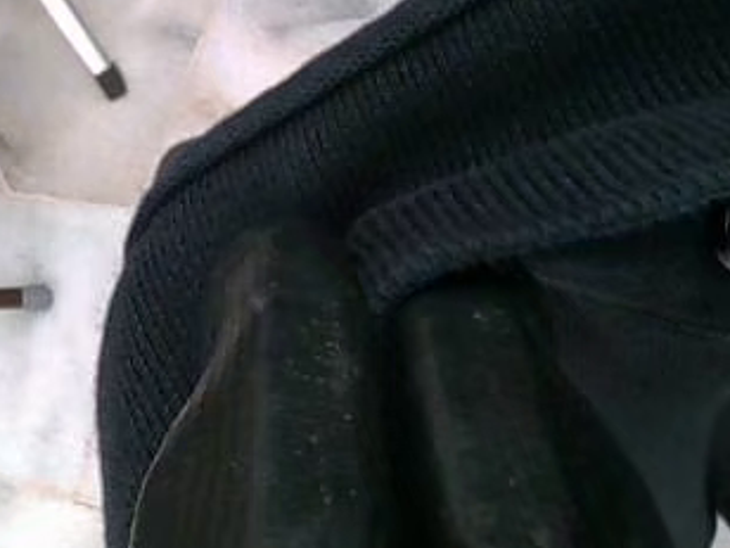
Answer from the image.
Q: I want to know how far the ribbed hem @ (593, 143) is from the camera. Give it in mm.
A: Approximately 83 millimeters
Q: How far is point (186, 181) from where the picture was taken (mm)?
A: Approximately 104 millimeters
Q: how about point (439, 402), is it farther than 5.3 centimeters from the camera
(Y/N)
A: Y
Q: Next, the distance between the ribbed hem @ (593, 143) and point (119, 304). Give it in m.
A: Approximately 0.057 meters
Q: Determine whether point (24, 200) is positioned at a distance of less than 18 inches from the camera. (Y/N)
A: N
